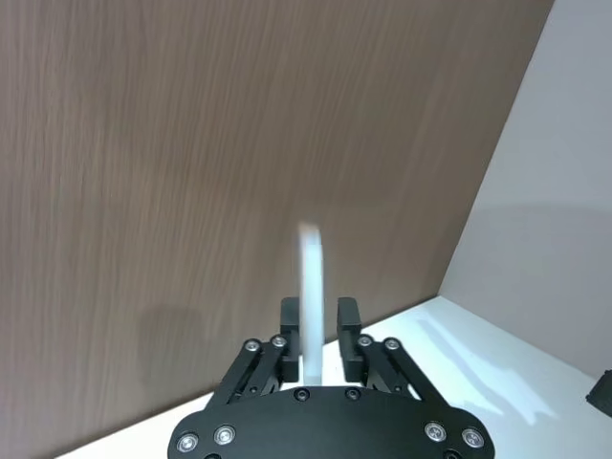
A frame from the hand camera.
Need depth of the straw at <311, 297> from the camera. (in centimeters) About 16.4 cm from the camera.
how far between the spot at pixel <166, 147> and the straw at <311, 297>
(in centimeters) About 14.7 cm apart.
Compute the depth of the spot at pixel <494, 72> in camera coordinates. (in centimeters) The depth is 54.5 cm.
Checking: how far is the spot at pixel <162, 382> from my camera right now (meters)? It's about 0.327 m away.
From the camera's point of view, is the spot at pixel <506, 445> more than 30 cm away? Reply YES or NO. YES
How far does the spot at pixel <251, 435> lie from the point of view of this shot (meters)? Its depth is about 0.114 m.
